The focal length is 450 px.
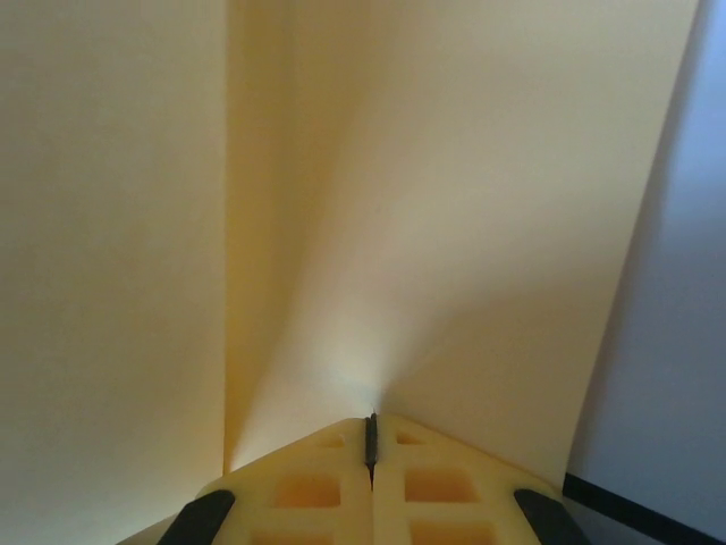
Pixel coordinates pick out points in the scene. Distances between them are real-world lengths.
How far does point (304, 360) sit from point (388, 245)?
0.116 ft

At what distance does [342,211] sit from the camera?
9.1 cm

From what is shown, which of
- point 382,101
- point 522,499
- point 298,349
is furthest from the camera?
point 298,349

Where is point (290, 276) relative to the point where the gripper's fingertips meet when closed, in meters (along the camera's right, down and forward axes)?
(-0.018, -0.035, 0.007)

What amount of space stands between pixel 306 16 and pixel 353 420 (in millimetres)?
79

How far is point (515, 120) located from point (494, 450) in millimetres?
54

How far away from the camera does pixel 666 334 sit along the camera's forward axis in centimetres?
5.6

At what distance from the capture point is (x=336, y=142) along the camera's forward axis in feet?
0.29

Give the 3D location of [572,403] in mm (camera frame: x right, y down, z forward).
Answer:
(31, 19, 66)

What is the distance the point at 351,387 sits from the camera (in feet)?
0.32

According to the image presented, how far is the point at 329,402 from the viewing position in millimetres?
102

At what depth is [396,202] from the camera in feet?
0.27

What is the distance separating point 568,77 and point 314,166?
5.0 centimetres

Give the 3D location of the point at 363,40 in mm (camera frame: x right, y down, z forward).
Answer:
(0, -43, 82)

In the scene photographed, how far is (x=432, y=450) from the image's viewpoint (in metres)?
0.07

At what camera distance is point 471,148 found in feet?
0.23

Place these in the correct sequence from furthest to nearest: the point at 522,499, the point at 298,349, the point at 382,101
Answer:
1. the point at 298,349
2. the point at 382,101
3. the point at 522,499

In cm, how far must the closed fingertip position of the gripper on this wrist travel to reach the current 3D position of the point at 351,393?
1.1

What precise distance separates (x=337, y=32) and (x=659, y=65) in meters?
0.06

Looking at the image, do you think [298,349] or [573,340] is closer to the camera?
[573,340]

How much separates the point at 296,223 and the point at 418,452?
2.07 inches

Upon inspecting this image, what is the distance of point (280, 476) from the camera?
0.228 ft

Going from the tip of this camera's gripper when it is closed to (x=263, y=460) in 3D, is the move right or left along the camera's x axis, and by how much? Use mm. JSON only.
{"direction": "left", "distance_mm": 18}

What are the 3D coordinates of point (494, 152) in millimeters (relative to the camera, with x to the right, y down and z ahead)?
(20, -19, 69)

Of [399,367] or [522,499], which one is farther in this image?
[399,367]

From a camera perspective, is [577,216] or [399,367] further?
[399,367]
